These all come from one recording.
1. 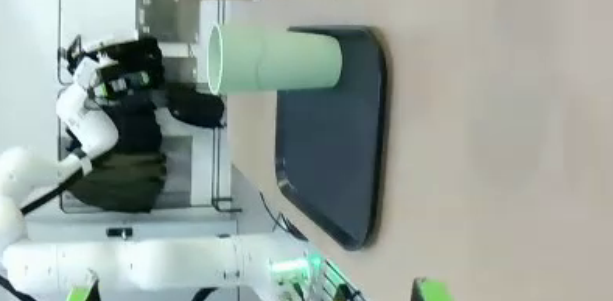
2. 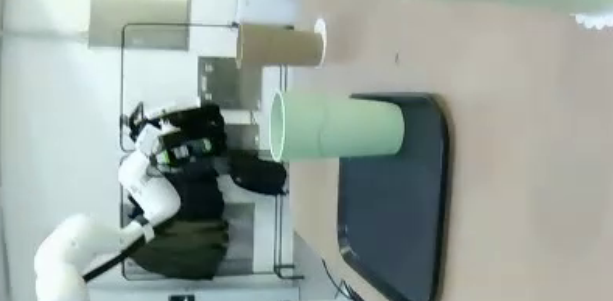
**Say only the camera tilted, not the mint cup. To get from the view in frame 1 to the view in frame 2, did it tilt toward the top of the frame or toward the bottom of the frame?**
toward the top of the frame

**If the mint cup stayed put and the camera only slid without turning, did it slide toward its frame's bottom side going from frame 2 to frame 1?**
yes

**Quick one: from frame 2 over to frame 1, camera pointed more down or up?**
down

